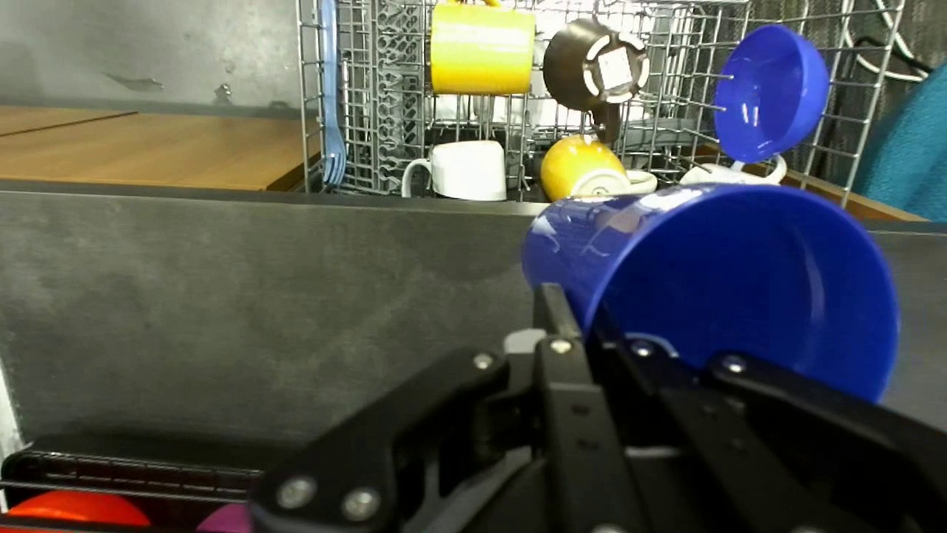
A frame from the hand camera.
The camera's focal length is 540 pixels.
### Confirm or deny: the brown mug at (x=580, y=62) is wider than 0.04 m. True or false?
True

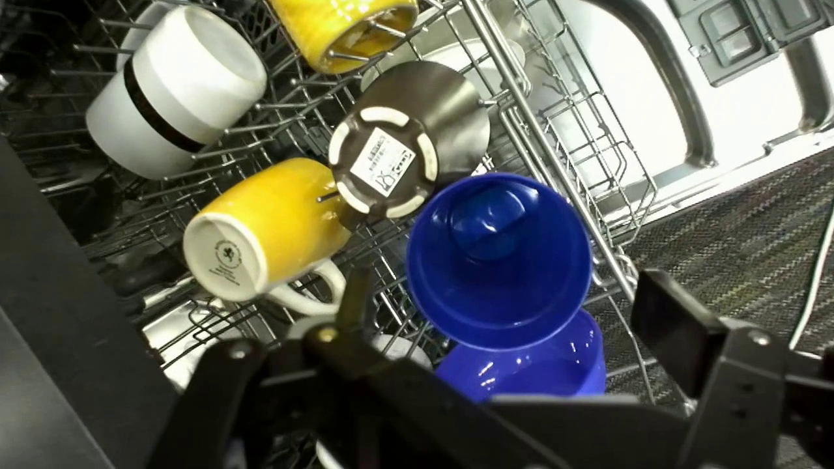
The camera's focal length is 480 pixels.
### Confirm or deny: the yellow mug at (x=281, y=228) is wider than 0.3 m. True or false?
False

